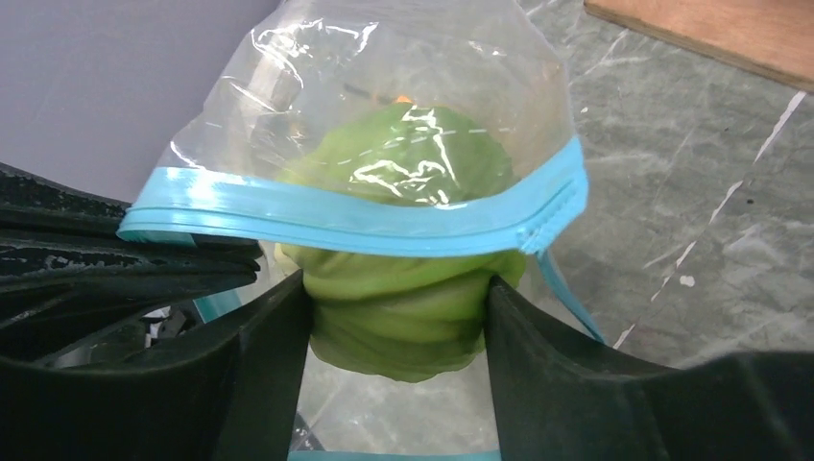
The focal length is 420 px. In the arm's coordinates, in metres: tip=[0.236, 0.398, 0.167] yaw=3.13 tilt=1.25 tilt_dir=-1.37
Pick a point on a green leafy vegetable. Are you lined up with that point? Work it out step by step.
Green leafy vegetable: at (394, 336)
Where the gripper would land if it went straight down: (398, 280)
Error right in the image ≈ 0.008 m
Error up in the image ≈ -0.021 m
Image right, in the arm's axes = (cos(yaw), sin(yaw)) = (cos(3.13), sin(3.13)) = (-1.000, 0.012)
Image up, in the arm's axes = (-sin(yaw), cos(yaw)) = (-0.012, -1.000)
Move = error right · image right + error up · image up = 0.008 · (-1.000, 0.012) + (-0.021) · (-0.012, -1.000) = (-0.008, 0.021) m
Target = tip + move = (0.236, 0.398) + (-0.008, 0.021) = (0.228, 0.419) m
Distance to move = √((-0.008)² + 0.021²) = 0.022 m
Lined up (within 0.02 m)? 0.022 ≥ 0.02, so no
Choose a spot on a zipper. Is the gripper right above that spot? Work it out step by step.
Zipper: at (365, 216)
Where the gripper would land if it went straight down: (398, 280)
Error right in the image ≈ 0.025 m (measured parallel to the ground, though from here the point appears left of the landing spot)
Error up in the image ≈ 0.004 m
Image right, in the arm's axes = (cos(yaw), sin(yaw)) = (cos(3.13), sin(3.13)) = (-1.000, 0.012)
Image up, in the arm's axes = (-sin(yaw), cos(yaw)) = (-0.012, -1.000)
Move = error right · image right + error up · image up = 0.025 · (-1.000, 0.012) + 0.004 · (-0.012, -1.000) = (-0.025, -0.004) m
Target = tip + move = (0.236, 0.398) + (-0.025, -0.004) = (0.211, 0.394) m
Distance to move = √((-0.025)² + (-0.004)²) = 0.025 m
Lined up (within 0.02 m)? 0.025 ≥ 0.02, so no
